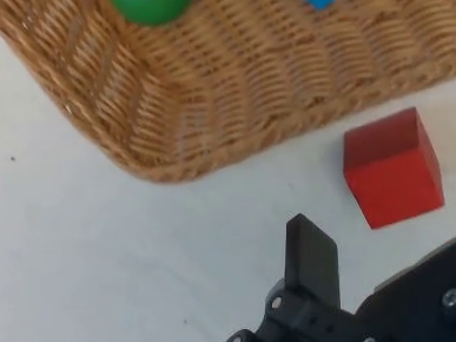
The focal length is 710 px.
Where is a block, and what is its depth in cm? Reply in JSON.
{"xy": [392, 175], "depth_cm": 42.7}
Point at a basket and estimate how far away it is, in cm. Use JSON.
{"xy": [180, 98], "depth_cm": 43.4}
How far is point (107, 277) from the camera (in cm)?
55.9
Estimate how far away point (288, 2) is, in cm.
39.5
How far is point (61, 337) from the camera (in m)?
0.607
